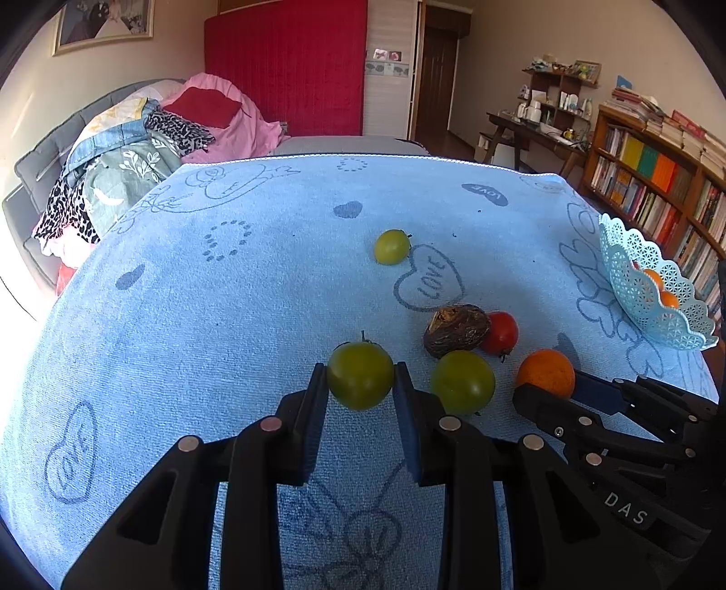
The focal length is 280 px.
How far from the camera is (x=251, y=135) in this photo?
1.360 meters

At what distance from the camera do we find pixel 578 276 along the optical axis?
23.3cm

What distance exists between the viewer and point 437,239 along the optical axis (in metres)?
0.258

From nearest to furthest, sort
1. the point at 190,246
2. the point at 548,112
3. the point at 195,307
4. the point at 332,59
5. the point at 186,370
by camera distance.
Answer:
the point at 186,370 → the point at 195,307 → the point at 190,246 → the point at 548,112 → the point at 332,59

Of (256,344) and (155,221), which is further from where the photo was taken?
(155,221)

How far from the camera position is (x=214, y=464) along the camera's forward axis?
0.207 feet

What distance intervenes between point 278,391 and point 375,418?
5.5 cm

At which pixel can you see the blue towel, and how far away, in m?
(227, 317), 0.176 m

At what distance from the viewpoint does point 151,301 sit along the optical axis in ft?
0.586

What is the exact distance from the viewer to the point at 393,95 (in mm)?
2529

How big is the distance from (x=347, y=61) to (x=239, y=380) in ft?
10.025

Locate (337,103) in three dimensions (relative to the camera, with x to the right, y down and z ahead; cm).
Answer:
(-23.1, -199.5, 232.4)

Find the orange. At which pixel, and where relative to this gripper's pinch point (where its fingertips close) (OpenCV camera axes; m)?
[547,373], offset (0.102, 0.005, -0.007)

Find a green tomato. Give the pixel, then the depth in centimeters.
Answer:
[361, 383], 10.7 centimeters

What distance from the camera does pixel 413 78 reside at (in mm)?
2415

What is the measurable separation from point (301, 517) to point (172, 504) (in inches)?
3.17

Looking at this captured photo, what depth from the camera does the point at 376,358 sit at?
0.113 meters

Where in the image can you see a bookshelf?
(659, 181)

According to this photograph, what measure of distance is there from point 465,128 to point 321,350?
4779mm

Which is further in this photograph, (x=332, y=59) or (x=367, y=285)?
(x=332, y=59)

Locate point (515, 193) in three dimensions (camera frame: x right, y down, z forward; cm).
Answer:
(24.6, -16.8, 36.9)
